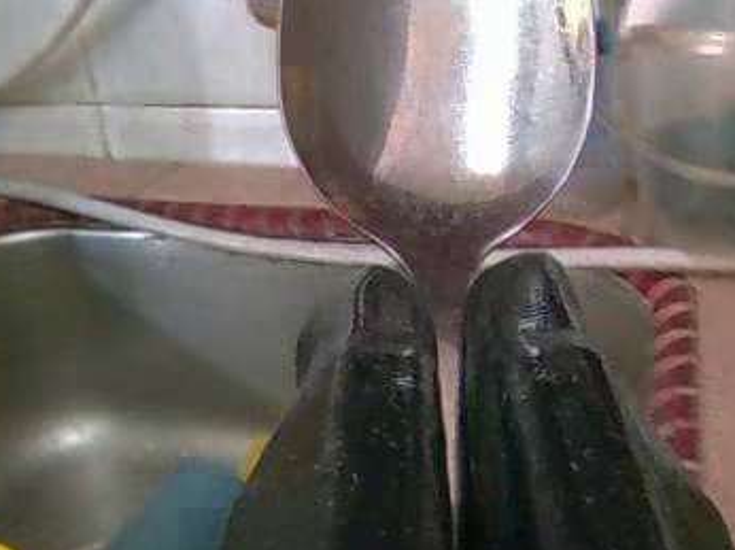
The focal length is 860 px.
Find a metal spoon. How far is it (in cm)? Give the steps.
Position in the image: (436, 35)
Edge pixels: (289, 134), (583, 134)
Size in the image = 583 − 289 = 294 px
Physical size ≈ 3.9 cm
Depth = focal length × physical size ÷ size in the image = 860 × 3.9 ÷ 294 = 11.4 cm
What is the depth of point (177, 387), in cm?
50.2
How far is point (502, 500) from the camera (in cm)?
6.6
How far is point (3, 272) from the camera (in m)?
0.48
